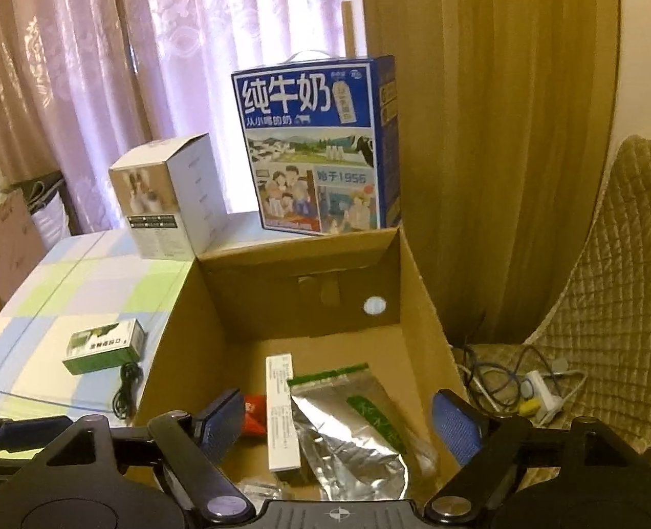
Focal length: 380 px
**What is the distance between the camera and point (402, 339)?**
In this image, the depth of point (402, 339) is roughly 414 mm.

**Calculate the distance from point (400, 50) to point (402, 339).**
The straight-line distance between point (400, 50) and point (402, 339) is 456 mm.

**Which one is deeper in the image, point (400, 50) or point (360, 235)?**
Comparing point (400, 50) and point (360, 235), the more distant object is point (400, 50).

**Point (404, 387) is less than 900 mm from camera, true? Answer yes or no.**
yes

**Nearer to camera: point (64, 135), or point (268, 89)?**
In this photo, of point (64, 135) and point (268, 89), the one closer to the camera is point (268, 89).

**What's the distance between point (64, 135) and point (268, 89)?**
distance from point (64, 135) to point (268, 89) is roughly 1423 mm

